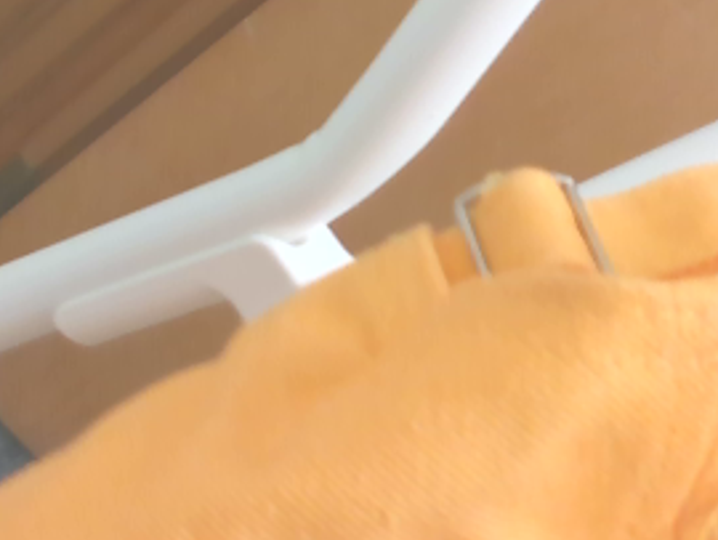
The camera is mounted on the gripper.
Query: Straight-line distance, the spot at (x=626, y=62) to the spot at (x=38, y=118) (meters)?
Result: Looks like 0.92 meters.
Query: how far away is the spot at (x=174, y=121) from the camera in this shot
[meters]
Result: Around 2.17 meters.
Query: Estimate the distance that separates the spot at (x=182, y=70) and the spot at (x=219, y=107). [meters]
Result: My estimate is 0.10 meters.
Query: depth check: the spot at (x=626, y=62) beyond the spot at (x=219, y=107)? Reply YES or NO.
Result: NO
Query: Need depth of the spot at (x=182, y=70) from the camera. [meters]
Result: Somewhere near 2.20 meters.
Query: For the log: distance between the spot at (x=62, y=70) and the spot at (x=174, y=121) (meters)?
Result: Looks like 0.22 meters.
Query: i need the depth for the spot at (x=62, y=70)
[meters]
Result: Looks like 2.28 meters.
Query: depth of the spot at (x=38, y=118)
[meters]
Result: Depth: 2.32 meters.
